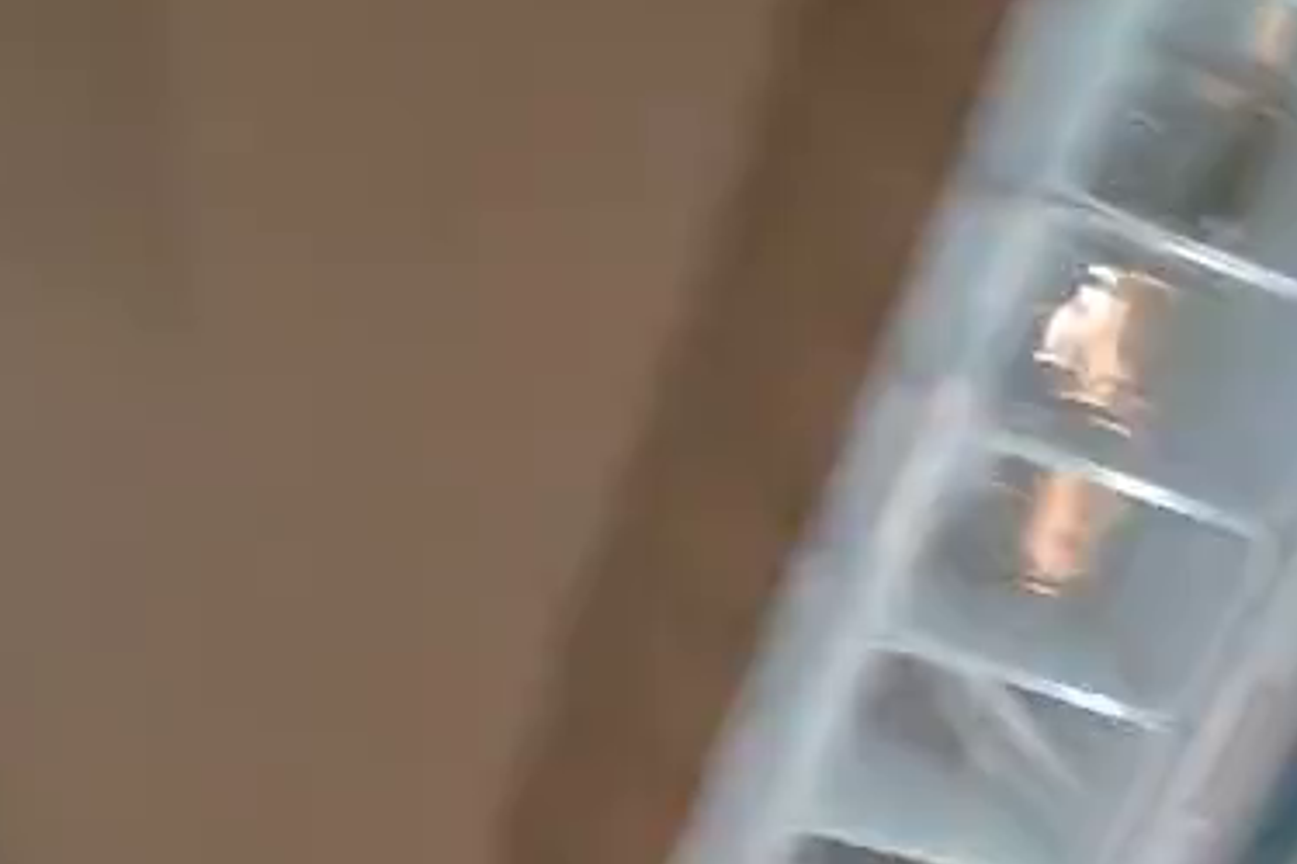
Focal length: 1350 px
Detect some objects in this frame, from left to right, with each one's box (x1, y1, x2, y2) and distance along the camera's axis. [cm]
1. copper metal piece: [1013, 472, 1127, 597]; 41.8 cm
2. copper metal piece: [1033, 264, 1172, 434]; 40.3 cm

